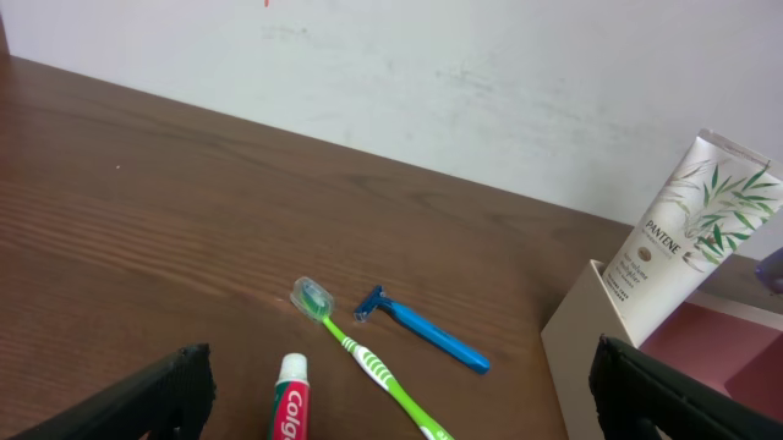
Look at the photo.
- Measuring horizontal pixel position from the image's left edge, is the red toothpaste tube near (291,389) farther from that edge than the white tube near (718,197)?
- No
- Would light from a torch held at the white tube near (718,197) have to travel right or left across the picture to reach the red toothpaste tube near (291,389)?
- Left
